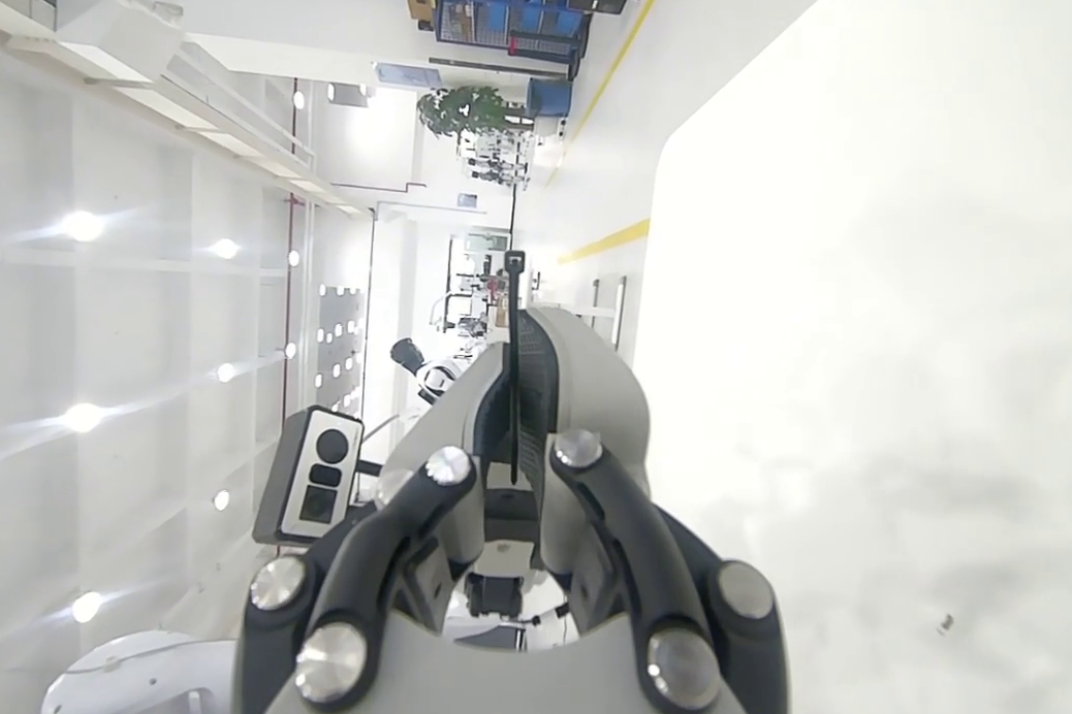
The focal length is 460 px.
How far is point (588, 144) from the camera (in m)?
4.068
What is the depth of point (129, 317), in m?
4.594
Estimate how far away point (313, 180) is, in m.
6.444
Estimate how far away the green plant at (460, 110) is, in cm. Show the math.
True span ≈ 105.2 cm
Opposite edges: (419, 116), (507, 105)
Span in pixels = √((507 - 419)² + (116 - 105)²) = 89 px
Distance = focal length × true span / span in pixels = 460 × 105.2 / 89 = 543.7 cm
